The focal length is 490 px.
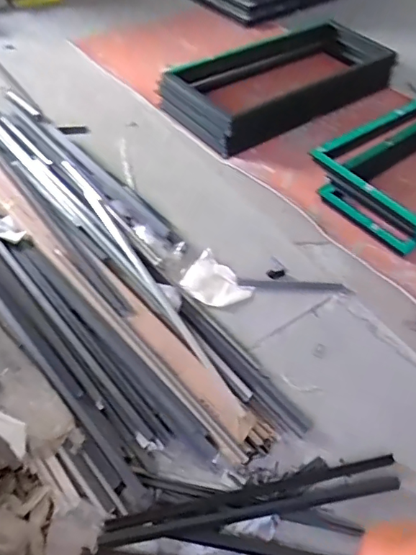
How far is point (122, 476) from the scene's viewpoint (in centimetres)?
135.3

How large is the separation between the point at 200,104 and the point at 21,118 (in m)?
0.925

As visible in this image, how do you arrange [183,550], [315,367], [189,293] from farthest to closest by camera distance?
[189,293] > [315,367] > [183,550]

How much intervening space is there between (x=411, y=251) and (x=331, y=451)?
0.924 m

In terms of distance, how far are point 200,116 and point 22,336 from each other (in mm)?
1375

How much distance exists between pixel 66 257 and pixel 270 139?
1183mm

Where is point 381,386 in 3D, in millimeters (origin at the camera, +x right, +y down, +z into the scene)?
(580, 363, 1602)

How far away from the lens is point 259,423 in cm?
147.3

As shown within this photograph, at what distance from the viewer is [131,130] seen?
2.557 metres

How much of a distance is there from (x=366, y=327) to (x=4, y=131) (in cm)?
190.6

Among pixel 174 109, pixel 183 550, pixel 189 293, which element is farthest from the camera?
pixel 174 109

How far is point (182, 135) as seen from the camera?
8.072 ft

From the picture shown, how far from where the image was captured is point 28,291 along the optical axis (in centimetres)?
176.4

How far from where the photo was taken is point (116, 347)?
1.619 metres

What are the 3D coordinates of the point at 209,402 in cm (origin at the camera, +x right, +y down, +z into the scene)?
(0.6, 38.6, 148.8)

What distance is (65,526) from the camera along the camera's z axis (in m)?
1.255

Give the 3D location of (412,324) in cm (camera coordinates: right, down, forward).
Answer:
(73.9, 17.1, 174.2)

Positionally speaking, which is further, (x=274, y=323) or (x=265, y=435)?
(x=274, y=323)

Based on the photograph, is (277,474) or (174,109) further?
(174,109)

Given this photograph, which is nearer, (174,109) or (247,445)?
(247,445)

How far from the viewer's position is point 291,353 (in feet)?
5.548

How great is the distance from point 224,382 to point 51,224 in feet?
3.207

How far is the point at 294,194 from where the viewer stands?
2.233 m
